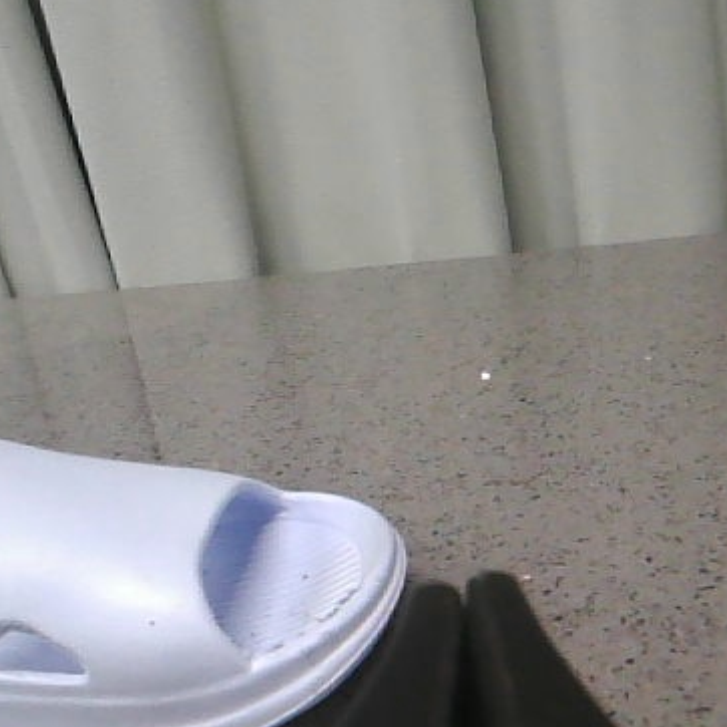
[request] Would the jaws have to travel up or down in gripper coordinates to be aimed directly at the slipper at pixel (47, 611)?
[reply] down
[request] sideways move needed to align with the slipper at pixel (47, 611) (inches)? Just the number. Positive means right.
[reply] -3.8
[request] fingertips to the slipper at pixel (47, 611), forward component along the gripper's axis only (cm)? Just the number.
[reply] 10.0
